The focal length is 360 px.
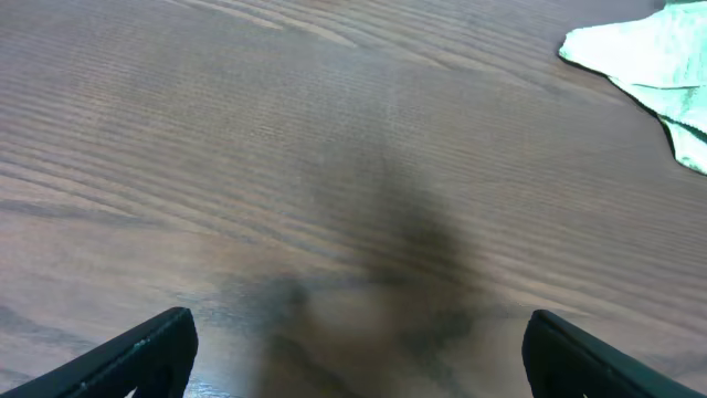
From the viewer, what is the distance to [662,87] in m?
0.312

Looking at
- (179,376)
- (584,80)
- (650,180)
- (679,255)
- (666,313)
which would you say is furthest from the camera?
(584,80)

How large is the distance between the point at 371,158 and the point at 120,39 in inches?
8.08

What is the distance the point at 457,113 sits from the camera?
10.62 inches

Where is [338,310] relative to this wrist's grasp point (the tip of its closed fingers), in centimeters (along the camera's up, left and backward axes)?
(-2.5, 0.9, -9.7)

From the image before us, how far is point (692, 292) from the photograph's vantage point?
22.4 centimetres

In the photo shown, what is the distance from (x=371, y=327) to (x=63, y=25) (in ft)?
0.995

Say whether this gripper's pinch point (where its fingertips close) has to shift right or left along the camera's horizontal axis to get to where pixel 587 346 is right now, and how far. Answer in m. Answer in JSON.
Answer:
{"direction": "right", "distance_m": 0.048}

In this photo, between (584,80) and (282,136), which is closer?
(282,136)

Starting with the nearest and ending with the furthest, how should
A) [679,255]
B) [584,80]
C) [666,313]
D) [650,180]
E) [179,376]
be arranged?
[179,376] < [666,313] < [679,255] < [650,180] < [584,80]

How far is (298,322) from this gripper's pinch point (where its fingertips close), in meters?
0.101

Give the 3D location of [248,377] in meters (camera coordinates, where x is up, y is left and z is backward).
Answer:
(-0.086, 0.052, -0.172)

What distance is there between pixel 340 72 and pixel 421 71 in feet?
0.214

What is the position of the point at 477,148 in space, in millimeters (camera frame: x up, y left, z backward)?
(36, -87, -256)

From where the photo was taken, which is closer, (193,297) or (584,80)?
(193,297)

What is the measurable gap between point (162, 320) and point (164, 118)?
0.189 meters

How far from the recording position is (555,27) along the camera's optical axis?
13.34 inches

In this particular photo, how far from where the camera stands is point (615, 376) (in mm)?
63

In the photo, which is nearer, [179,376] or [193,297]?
[179,376]

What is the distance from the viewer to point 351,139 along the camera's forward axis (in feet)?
0.805

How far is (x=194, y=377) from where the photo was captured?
0.556 feet

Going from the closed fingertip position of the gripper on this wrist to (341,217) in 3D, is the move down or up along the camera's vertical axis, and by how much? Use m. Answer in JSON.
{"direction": "up", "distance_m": 0.023}

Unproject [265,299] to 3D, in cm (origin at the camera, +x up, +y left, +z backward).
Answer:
(-5.3, 4.8, -19.0)

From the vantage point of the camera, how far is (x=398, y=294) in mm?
200

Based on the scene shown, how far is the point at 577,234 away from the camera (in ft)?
0.764

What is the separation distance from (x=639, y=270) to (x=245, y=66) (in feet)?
0.987

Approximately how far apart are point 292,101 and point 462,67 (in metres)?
0.144
